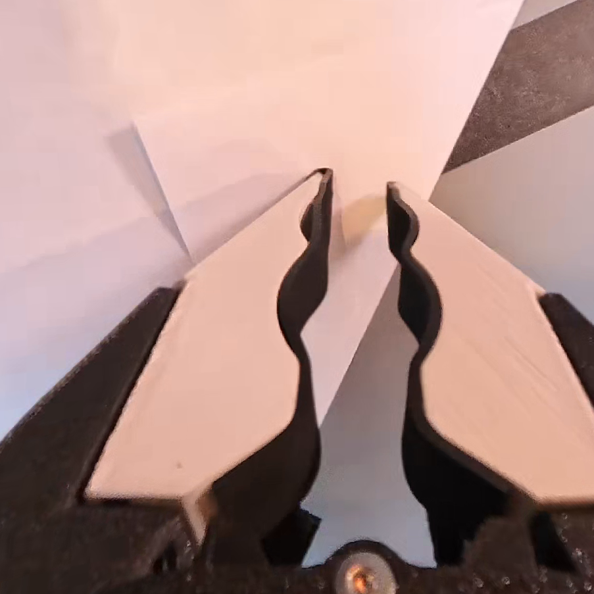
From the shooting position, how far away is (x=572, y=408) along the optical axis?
72 mm

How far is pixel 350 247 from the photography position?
15.5 cm

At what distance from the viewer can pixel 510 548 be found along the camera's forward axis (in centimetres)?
5.9

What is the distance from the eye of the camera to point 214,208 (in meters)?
0.150

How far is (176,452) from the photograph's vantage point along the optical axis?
0.073m

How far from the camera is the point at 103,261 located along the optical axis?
0.150 meters

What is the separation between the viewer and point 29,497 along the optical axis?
0.071m
